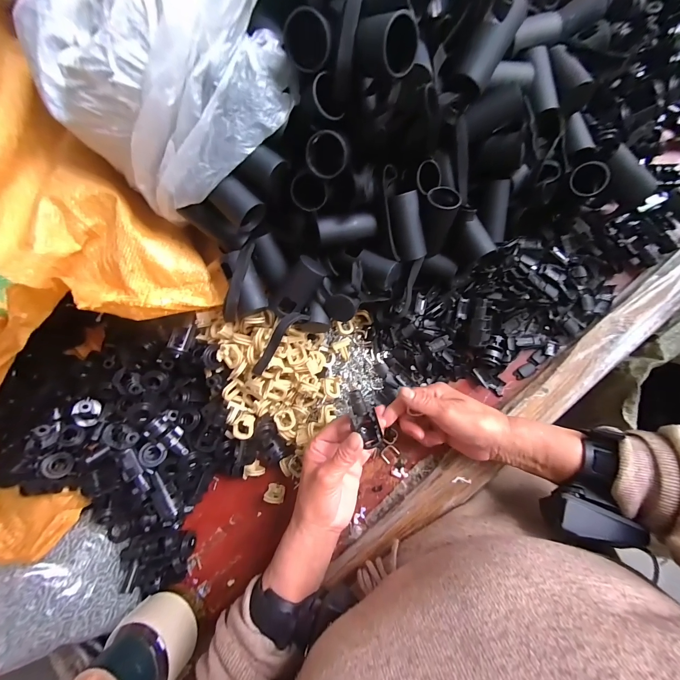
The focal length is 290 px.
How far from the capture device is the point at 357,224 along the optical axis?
27.7 centimetres

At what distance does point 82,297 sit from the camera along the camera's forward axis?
23.5cm

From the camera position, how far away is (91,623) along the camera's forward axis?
0.978 ft

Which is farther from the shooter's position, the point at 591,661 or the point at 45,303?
the point at 45,303

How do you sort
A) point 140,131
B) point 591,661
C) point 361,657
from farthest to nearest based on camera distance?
point 140,131, point 361,657, point 591,661

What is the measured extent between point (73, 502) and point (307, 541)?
292mm

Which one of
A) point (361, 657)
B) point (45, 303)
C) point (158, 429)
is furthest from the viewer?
point (158, 429)

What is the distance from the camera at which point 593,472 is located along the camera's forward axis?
24.2 centimetres

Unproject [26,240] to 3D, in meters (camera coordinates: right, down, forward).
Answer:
(-0.280, -0.089, 0.256)

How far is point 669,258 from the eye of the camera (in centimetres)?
31.5

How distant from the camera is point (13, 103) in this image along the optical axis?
28.0 cm

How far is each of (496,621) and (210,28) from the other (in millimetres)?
409

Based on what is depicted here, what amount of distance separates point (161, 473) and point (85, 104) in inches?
13.67

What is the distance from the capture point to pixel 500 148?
0.901 ft

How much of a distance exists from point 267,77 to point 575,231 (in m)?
0.344

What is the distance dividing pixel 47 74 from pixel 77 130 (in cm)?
3.5

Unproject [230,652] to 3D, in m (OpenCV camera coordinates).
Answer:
(-0.092, 0.261, 0.240)

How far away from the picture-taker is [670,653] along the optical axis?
0.443ft

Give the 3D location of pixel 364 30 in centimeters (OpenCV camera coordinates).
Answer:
(1.7, -21.4, 19.9)

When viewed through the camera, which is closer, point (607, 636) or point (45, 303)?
point (607, 636)

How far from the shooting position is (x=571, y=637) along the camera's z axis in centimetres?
14.8

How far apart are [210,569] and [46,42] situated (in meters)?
0.524

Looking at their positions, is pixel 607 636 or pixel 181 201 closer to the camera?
pixel 607 636
